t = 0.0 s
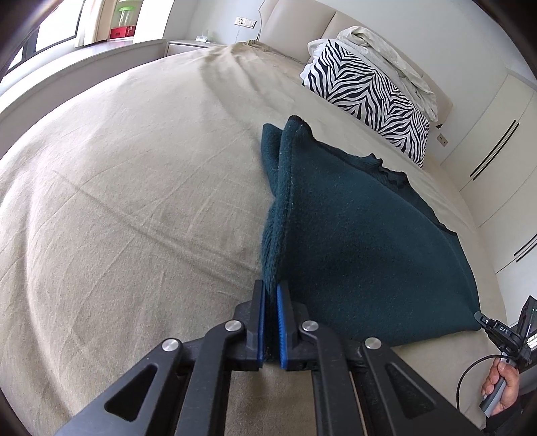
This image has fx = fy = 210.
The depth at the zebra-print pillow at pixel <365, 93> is 21.8 in.
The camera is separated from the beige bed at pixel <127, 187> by 4.8 in.
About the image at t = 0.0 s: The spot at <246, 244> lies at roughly 5.5 in from the camera.
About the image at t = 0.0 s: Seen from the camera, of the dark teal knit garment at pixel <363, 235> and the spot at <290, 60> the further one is the spot at <290, 60>.
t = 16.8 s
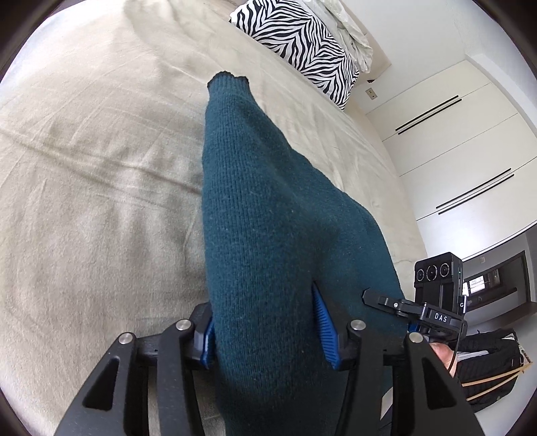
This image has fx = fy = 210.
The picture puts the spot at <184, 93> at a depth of 5.9 in.
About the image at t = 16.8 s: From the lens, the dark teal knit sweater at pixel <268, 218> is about 3.7 in away.
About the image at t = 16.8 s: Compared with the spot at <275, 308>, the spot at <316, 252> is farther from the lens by 2.0 in.
